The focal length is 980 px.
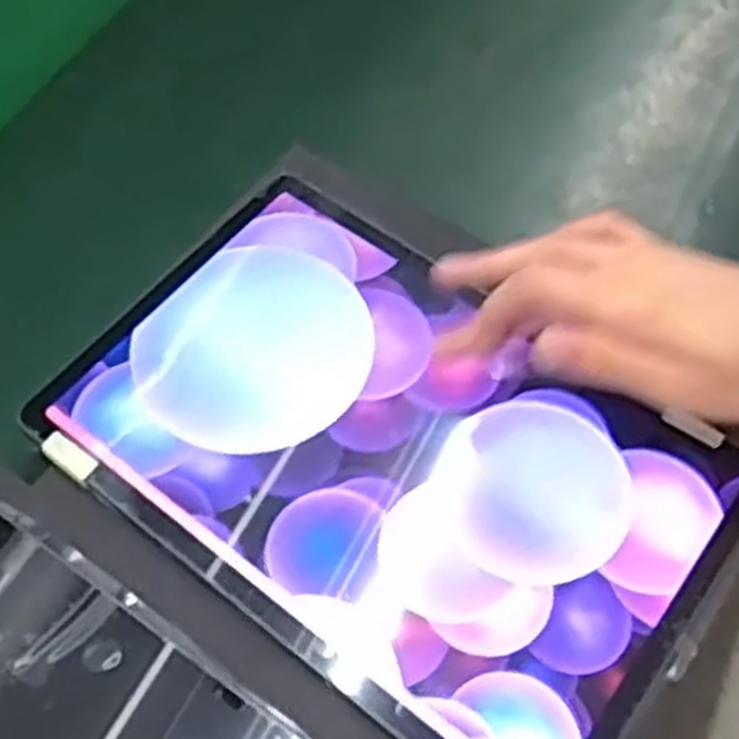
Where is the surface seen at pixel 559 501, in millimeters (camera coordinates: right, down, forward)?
(72, 50, 373)

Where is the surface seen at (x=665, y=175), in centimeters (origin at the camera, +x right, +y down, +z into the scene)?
(15.6, -10.2, 51.0)

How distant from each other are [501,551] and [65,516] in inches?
6.47

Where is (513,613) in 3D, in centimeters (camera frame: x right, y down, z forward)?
(5.1, 8.6, 35.0)

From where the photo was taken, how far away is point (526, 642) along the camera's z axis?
34.4 centimetres

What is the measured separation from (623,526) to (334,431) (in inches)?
4.53

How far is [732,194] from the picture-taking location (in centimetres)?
49.1

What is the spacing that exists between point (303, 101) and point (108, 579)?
27.8 cm

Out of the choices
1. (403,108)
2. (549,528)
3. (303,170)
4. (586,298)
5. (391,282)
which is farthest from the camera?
(403,108)

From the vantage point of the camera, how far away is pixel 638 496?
14.61 inches

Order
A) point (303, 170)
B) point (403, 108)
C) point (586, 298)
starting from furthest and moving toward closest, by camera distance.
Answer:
1. point (403, 108)
2. point (303, 170)
3. point (586, 298)

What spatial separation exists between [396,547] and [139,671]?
0.325 ft

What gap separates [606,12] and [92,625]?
1.380ft

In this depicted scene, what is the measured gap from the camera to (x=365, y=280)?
0.42 m

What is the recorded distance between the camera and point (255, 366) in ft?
1.32

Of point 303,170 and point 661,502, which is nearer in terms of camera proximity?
point 661,502

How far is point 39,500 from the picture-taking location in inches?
14.92

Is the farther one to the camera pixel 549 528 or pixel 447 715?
pixel 549 528

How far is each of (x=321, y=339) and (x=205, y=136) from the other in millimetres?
163

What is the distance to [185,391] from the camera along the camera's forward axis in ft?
1.30

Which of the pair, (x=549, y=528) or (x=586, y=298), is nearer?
(x=586, y=298)

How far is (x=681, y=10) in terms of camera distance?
541 millimetres

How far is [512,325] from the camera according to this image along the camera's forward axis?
13.96 inches
